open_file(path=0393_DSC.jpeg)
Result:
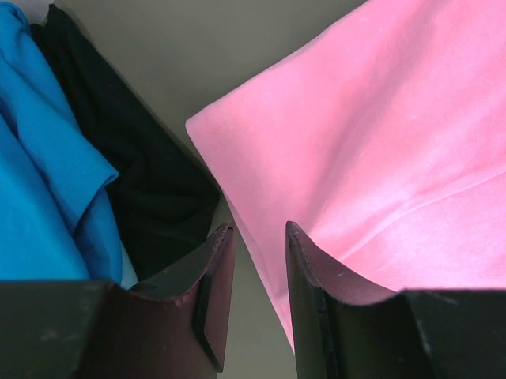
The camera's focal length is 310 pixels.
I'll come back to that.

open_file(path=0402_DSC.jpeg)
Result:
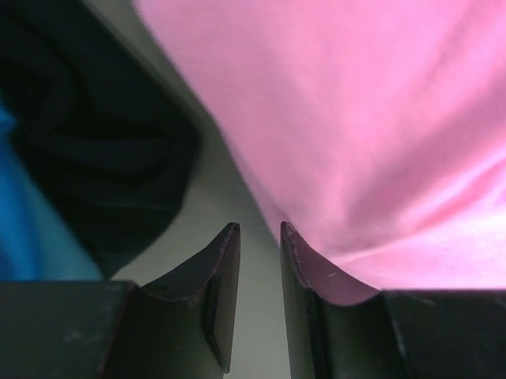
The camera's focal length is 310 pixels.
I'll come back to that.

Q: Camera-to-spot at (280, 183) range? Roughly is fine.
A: Around 14 cm.
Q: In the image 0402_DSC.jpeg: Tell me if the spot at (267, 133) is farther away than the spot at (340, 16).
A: Yes.
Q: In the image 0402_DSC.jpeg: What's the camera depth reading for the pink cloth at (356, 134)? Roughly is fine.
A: Around 12 cm.
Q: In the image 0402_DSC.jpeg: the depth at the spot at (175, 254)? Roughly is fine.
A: Around 21 cm.
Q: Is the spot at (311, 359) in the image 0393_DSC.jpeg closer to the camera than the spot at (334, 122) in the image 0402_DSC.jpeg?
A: Yes.
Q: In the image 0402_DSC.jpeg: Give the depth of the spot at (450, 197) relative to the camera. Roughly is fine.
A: Around 12 cm.
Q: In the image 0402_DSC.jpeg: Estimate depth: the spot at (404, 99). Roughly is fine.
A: Around 11 cm.
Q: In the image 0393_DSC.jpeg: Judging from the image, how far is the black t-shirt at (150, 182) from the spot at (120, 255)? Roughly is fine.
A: Around 6 cm.
